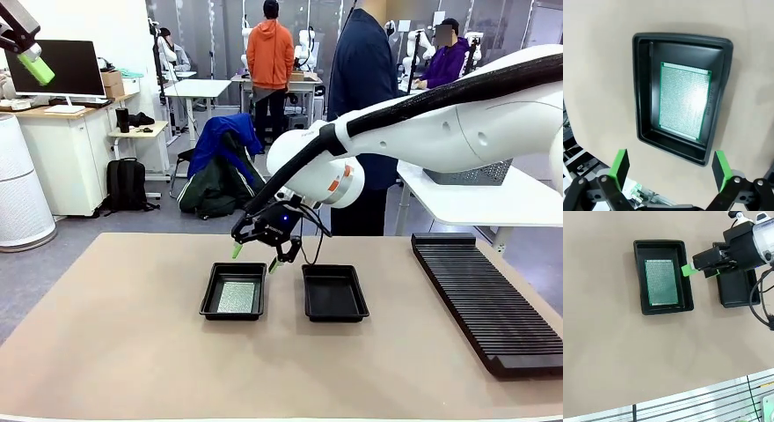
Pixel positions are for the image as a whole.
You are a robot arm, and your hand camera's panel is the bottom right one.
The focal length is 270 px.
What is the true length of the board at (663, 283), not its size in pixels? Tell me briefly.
My estimate is 4.7 inches.

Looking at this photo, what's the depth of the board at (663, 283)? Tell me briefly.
Somewhere near 27.0 inches.

